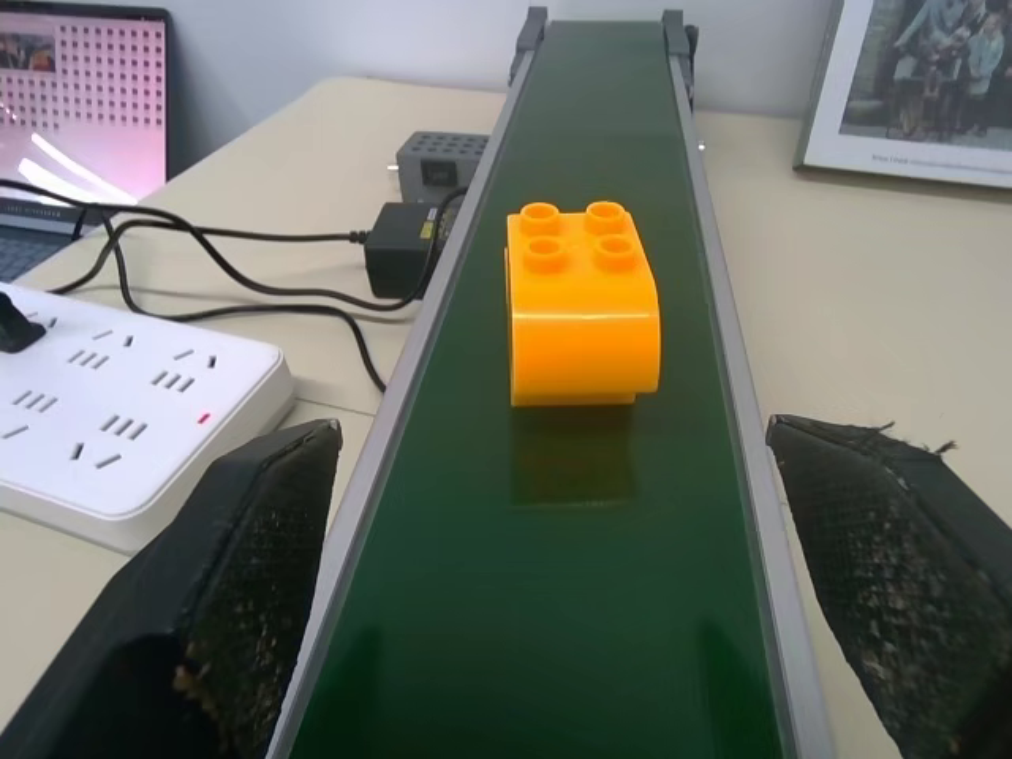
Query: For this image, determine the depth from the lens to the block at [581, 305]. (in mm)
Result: Looks like 136 millimeters.
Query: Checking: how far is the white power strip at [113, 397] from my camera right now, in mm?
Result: Roughly 246 millimeters.
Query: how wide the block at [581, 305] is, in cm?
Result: Around 3.2 centimeters, I'd say.
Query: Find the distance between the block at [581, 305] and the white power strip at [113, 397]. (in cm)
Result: Straight line: 20.4 centimeters.
